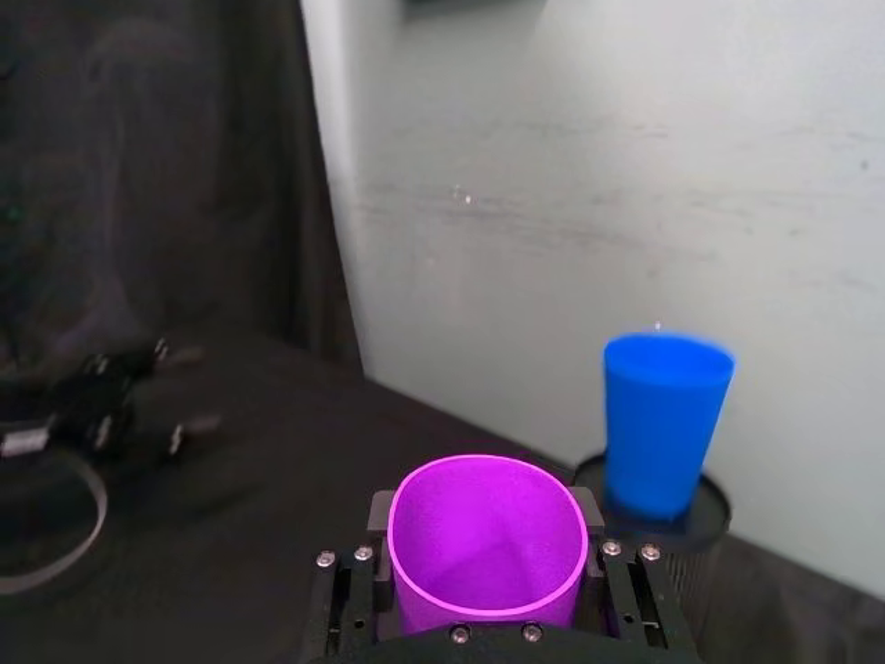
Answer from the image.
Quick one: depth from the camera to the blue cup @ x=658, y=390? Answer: Close to 25.2 centimetres.
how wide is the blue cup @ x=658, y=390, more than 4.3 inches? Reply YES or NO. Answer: NO.
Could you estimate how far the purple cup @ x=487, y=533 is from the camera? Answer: Its depth is about 16.8 centimetres.
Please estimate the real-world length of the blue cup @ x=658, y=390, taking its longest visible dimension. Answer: around 9.8 centimetres
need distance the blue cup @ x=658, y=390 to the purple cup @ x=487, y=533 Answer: Close to 12.6 centimetres.
